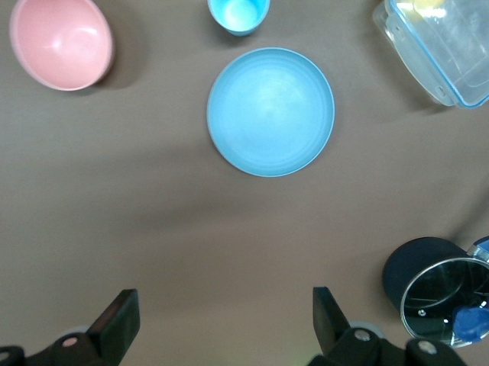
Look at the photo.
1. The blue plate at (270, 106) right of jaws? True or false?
True
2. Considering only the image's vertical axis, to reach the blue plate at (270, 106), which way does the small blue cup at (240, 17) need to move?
down
